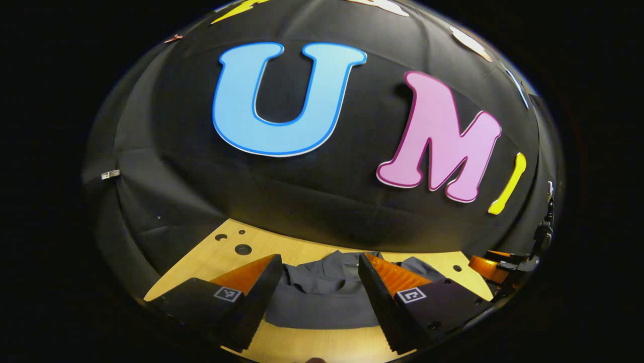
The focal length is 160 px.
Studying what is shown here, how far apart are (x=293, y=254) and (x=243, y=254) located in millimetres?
156

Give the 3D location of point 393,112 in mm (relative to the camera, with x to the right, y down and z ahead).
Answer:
(139, -161, 260)

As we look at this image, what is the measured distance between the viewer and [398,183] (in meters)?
0.33

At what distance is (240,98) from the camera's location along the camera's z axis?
263 millimetres

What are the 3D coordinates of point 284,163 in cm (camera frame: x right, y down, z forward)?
(-8.0, -5.5, 33.9)

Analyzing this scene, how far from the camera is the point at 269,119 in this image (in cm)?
28.8

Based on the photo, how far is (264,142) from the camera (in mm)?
311

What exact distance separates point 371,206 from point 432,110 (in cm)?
29.4

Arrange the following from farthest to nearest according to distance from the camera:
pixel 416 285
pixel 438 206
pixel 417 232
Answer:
pixel 417 232, pixel 438 206, pixel 416 285

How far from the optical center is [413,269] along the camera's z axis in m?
0.41

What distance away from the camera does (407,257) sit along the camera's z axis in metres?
0.48

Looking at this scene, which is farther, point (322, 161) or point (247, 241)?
point (247, 241)

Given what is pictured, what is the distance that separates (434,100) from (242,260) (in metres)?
0.66

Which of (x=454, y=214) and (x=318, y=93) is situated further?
(x=454, y=214)

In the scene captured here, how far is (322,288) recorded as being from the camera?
0.31 meters

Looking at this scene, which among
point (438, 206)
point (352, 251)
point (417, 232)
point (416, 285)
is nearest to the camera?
point (416, 285)

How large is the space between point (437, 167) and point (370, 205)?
0.19 metres

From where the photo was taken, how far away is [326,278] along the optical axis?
378 millimetres

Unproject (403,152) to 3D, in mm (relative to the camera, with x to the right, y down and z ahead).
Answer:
(167, -77, 292)

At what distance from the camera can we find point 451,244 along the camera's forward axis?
0.42m

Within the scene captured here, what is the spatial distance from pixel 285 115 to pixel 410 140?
0.26m

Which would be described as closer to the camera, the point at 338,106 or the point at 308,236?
the point at 338,106

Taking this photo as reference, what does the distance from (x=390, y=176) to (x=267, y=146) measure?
27.0 cm
